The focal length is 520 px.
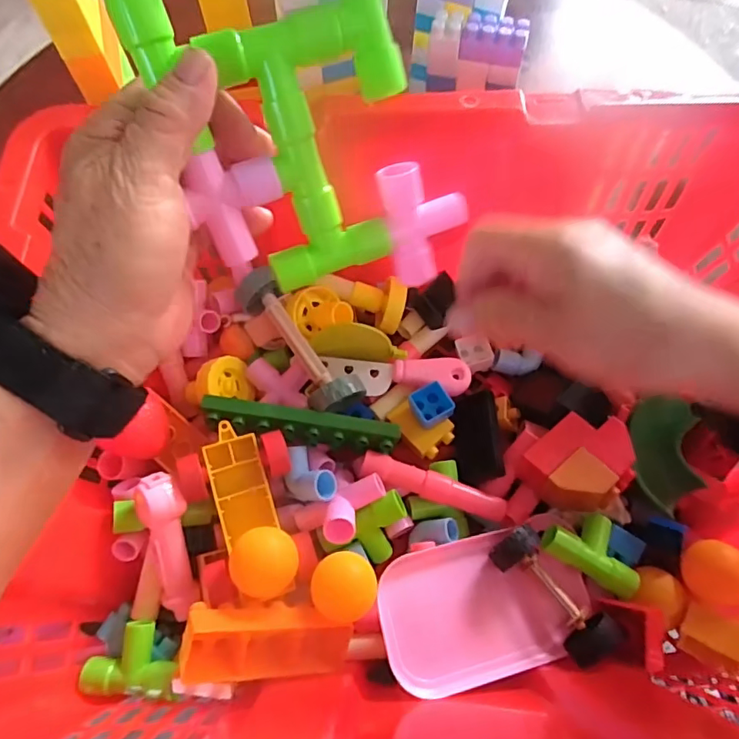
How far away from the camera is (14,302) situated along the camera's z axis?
18.6cm

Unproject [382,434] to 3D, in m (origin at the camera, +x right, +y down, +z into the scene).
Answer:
(0.009, 0.042, 0.341)

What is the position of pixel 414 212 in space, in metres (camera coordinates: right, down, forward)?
(0.021, -0.075, 0.249)

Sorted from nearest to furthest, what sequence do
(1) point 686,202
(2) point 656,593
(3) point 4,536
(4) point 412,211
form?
(3) point 4,536 → (4) point 412,211 → (2) point 656,593 → (1) point 686,202

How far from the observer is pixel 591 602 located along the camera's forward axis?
312 millimetres

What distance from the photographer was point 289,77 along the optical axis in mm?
211

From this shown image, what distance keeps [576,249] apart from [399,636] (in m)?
0.225

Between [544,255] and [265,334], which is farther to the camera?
[265,334]

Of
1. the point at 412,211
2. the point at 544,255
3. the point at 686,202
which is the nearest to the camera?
the point at 544,255

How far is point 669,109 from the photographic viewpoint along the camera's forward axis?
309mm

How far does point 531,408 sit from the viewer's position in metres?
0.365

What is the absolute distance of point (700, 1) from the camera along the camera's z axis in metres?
1.368

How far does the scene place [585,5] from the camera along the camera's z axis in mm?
608

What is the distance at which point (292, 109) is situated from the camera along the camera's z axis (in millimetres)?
217

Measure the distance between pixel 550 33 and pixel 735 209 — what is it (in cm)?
35.9

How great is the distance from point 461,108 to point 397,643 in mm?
310

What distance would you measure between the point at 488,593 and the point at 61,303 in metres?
0.273

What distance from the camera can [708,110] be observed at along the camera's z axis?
30.9 cm

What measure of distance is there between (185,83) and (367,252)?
10.3 centimetres

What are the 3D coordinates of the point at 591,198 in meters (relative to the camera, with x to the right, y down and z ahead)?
(0.152, -0.118, 0.359)

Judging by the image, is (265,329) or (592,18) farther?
(592,18)

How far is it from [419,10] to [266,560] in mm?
438
